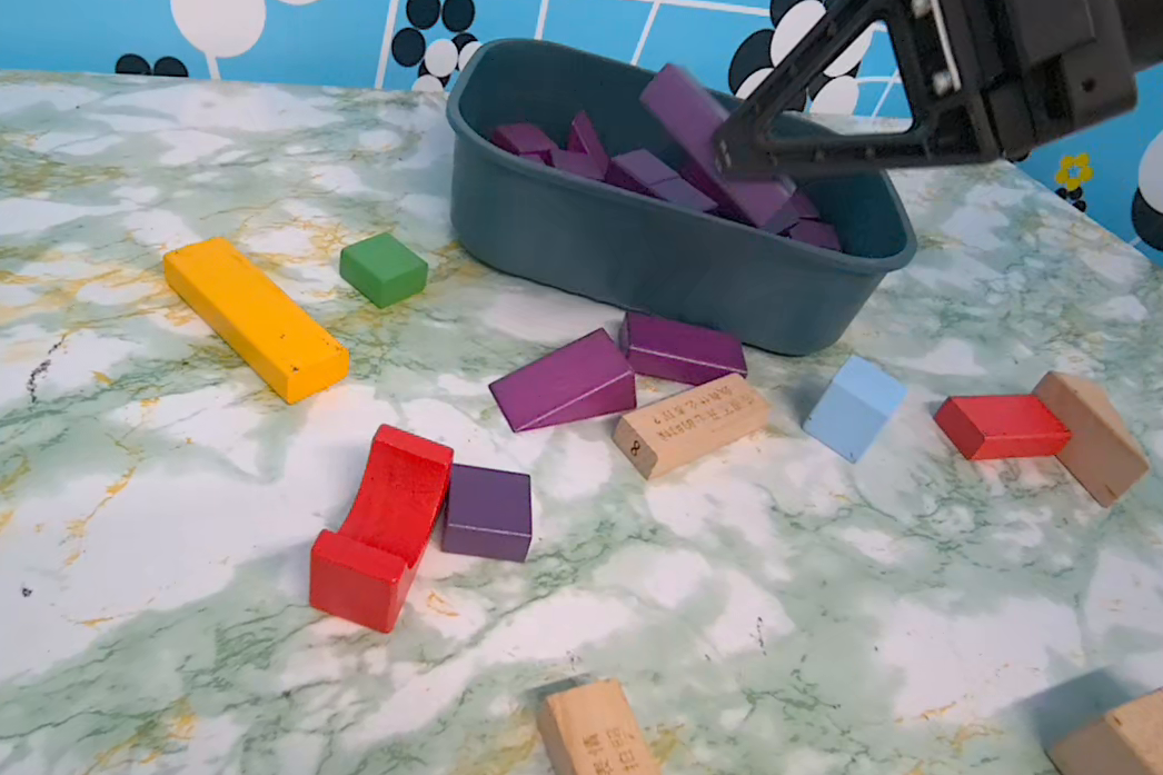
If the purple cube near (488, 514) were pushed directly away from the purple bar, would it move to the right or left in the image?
left
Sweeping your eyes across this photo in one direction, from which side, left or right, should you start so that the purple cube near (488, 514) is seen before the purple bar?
left
